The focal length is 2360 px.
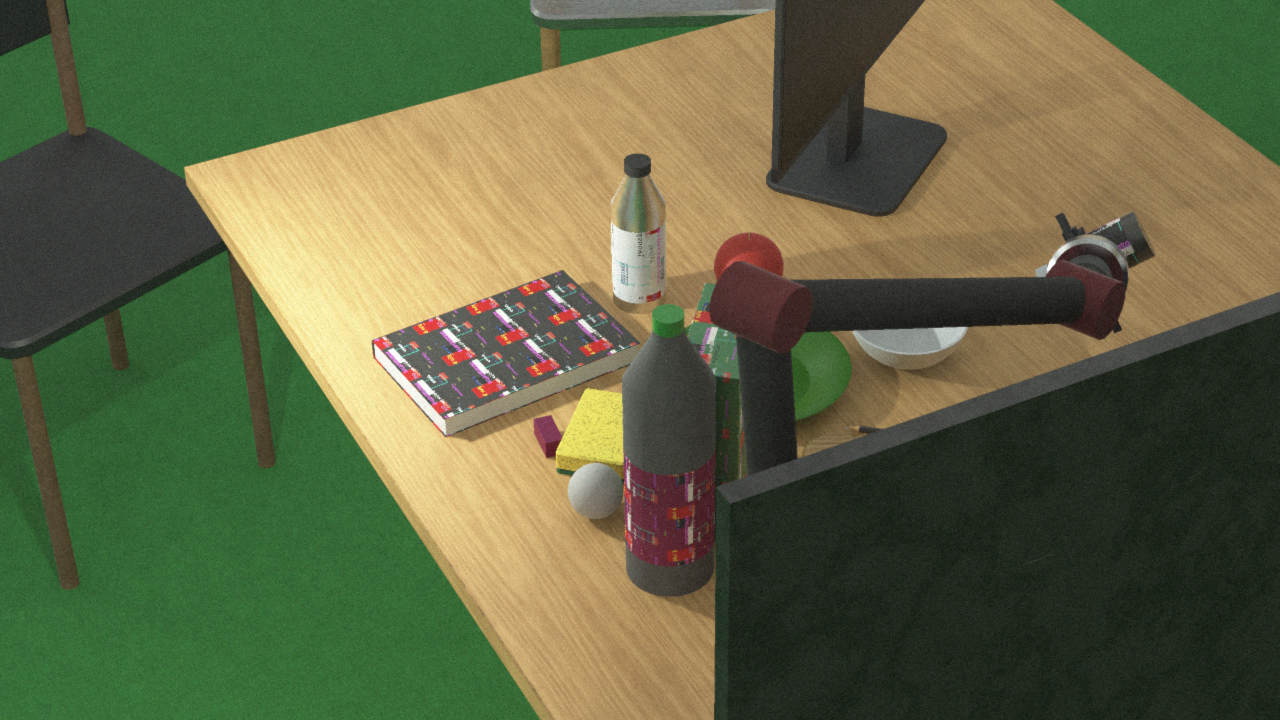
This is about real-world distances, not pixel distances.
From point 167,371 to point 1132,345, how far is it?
247.7 centimetres

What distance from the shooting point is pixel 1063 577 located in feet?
6.012

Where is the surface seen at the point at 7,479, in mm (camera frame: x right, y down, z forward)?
(-998, 189, 3718)

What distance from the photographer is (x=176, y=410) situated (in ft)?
12.638

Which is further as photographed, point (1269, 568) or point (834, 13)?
point (834, 13)

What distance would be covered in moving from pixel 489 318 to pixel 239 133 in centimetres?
202.9

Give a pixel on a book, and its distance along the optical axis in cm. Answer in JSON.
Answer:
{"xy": [504, 352], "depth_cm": 258.5}

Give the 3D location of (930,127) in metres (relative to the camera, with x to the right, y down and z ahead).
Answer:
(0.366, -0.293, 2.973)

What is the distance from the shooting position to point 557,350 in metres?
2.586

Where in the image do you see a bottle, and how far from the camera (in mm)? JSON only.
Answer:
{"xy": [669, 461], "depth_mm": 2203}

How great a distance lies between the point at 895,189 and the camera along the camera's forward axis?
112.63 inches

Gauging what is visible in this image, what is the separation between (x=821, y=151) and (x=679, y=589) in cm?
81.5

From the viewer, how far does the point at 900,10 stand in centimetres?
291.7

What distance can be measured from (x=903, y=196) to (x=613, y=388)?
1.646 feet

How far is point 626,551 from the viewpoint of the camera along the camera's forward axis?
2.317m

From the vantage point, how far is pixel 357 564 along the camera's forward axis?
3.549 meters

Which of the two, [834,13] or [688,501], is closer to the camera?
[688,501]

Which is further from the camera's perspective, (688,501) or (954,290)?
(688,501)

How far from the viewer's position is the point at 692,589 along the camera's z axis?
230.9 centimetres
